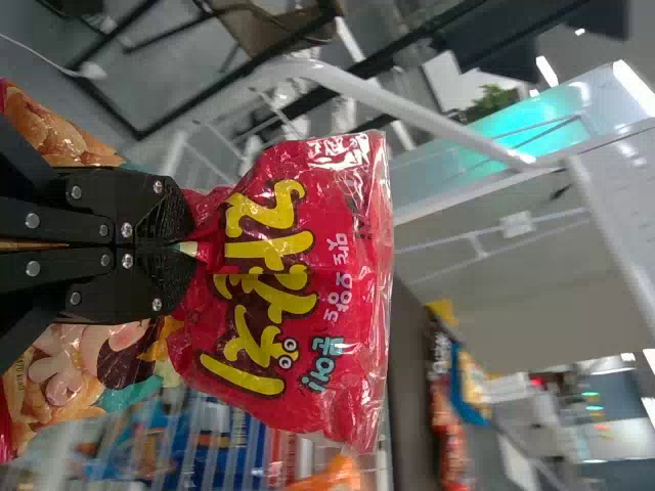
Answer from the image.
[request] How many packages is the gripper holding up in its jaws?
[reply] It looks like it is holding one package.
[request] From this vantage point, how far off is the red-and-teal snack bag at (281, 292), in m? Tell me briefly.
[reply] Depth: 0.18 m.
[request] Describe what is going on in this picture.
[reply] A black gripper is pinching a shiny red package with large yellow lettering. White metal racks, other colorful packages and a chair are around it in a brightly lit indoor space. The view is tilted, and some of the background is blurry.
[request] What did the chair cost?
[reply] Can't tell from the photo.
